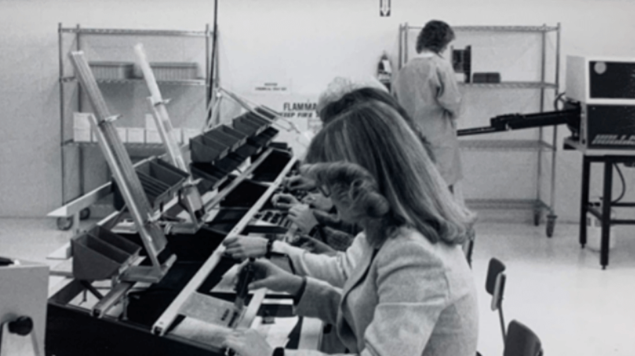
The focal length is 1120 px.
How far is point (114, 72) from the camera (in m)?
7.824
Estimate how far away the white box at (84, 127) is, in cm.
789.1
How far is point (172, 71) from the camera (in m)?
8.070
